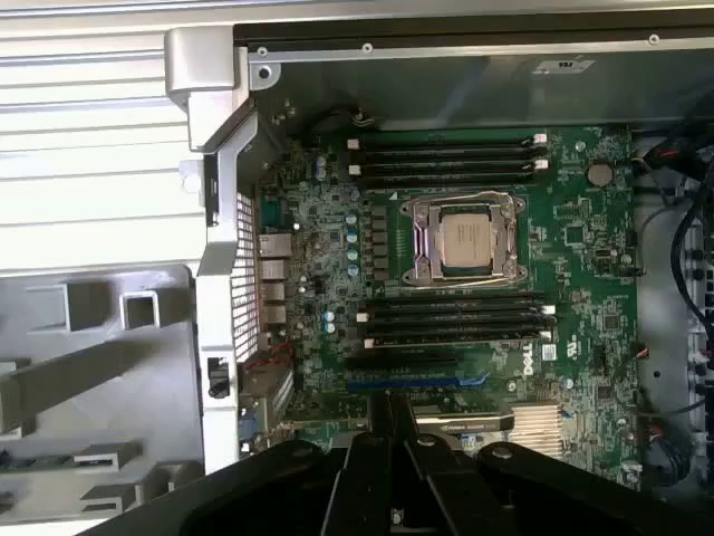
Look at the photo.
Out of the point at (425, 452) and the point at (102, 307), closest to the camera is the point at (425, 452).
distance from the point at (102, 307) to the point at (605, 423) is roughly 43.3 centimetres
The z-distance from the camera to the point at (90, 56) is 37.6 centimetres.
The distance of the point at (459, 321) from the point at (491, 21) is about 21.7 centimetres.
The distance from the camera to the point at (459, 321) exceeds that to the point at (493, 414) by 6.5 centimetres.
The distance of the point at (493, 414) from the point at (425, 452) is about 21.2 centimetres.
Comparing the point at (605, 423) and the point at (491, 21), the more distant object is the point at (605, 423).
